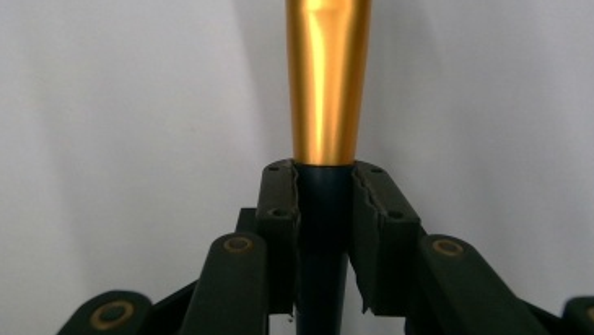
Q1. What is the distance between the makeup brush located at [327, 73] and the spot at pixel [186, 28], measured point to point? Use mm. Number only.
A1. 77

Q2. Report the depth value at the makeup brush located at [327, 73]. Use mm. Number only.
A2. 83

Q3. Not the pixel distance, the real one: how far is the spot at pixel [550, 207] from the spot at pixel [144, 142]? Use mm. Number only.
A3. 155

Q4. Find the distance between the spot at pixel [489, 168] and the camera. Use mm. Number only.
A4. 134

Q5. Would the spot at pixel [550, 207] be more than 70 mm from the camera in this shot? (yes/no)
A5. yes

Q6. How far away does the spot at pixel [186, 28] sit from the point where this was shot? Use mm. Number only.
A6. 133

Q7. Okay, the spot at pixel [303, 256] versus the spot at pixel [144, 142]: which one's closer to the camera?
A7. spot at pixel [303, 256]

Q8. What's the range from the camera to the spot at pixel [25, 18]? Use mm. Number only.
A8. 133

